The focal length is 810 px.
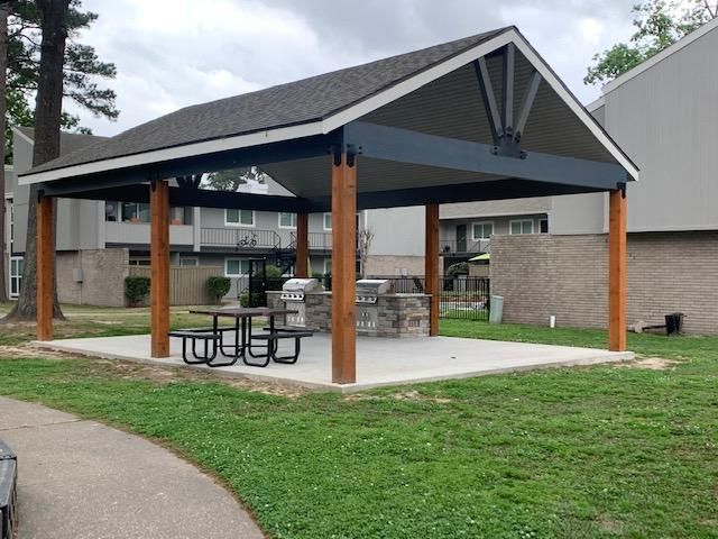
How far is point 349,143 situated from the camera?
31.6 feet

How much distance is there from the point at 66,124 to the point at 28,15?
49.6 ft

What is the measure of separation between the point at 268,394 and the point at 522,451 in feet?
11.8

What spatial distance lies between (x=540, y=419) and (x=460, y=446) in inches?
58.8

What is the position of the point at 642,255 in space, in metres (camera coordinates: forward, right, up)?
(19.80, 6.92, 0.34)

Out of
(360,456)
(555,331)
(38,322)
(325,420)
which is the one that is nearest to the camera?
(360,456)

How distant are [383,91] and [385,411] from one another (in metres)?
3.92

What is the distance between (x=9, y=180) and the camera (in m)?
41.4

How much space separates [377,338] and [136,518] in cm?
1130

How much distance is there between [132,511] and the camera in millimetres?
5160

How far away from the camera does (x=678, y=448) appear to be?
668 centimetres

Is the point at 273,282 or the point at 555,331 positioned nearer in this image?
the point at 555,331

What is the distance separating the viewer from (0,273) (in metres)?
34.1

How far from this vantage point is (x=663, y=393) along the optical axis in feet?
31.4

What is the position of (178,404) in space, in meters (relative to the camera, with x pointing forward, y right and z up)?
(8.77, -1.95, -1.46)

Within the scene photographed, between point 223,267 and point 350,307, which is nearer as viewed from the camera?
point 350,307

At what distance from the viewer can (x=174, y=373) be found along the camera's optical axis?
1134 centimetres

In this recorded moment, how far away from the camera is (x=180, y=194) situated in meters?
15.0

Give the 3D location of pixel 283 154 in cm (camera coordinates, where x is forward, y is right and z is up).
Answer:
(1046, -98, 148)

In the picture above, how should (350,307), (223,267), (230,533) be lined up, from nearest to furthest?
1. (230,533)
2. (350,307)
3. (223,267)

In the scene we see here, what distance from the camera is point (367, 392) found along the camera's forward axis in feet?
30.9

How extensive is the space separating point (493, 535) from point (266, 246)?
38.4m
